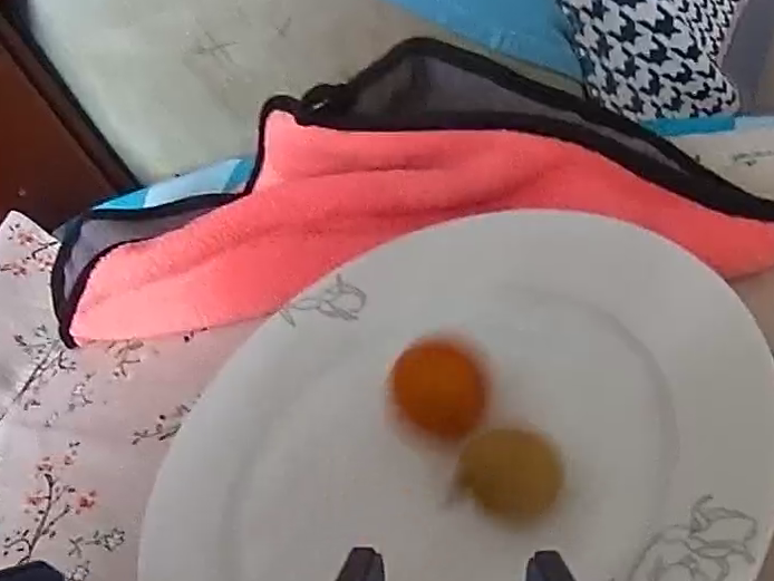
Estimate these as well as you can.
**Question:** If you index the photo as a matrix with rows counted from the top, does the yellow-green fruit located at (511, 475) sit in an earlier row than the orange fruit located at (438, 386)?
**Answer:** no

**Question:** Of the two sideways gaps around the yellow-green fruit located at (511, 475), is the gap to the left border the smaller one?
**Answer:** no

